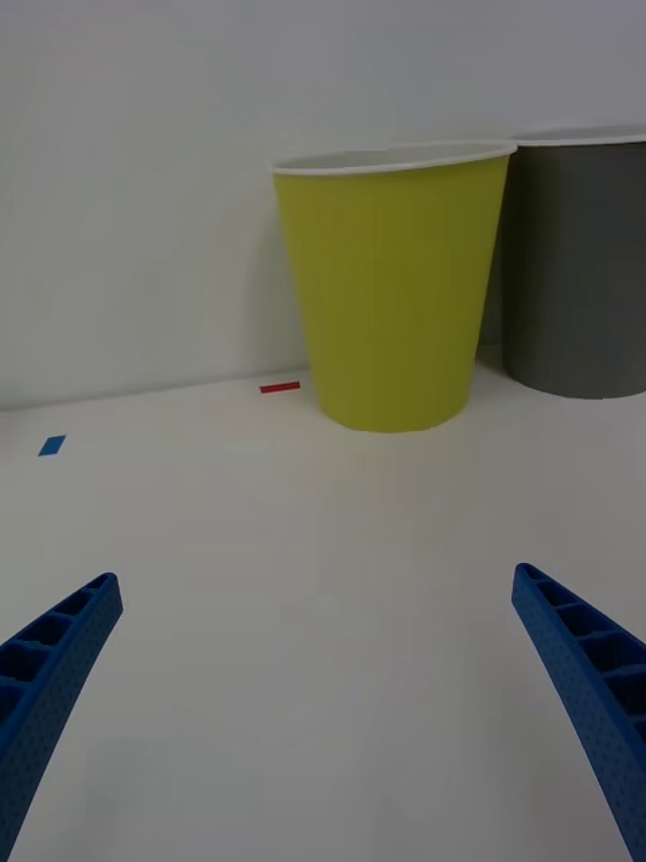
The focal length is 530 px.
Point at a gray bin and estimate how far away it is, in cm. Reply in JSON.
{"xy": [572, 225], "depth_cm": 44.0}
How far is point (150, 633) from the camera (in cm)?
32.7
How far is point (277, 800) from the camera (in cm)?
23.9
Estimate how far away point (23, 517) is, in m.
0.44
